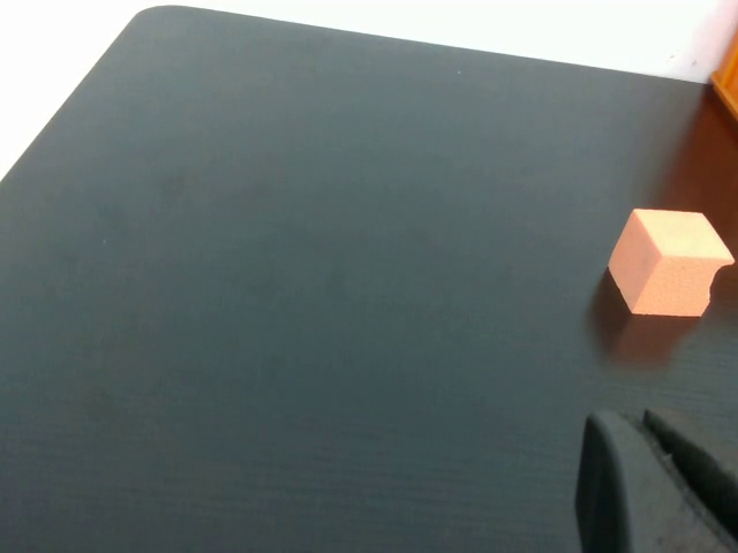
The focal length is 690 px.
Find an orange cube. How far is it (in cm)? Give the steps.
Location: (667, 258)
Opposite edges: (610, 260), (724, 265)
Apparent size = √((724 - 610)² + (265 - 260)²) = 114 px
Real size ≈ 5.3 cm
Depth = focal length · real size / apparent size = 690 · 5.3 / 114 = 32.1 cm
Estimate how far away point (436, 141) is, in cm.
44.0
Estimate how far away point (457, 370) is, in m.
0.293
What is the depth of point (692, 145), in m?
0.481
